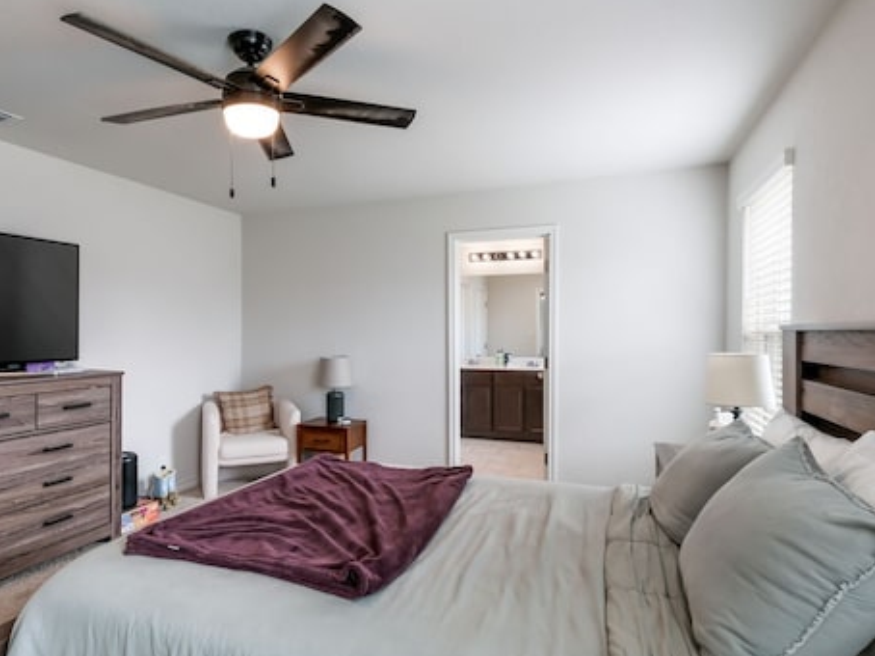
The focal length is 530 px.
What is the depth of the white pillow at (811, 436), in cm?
178.3
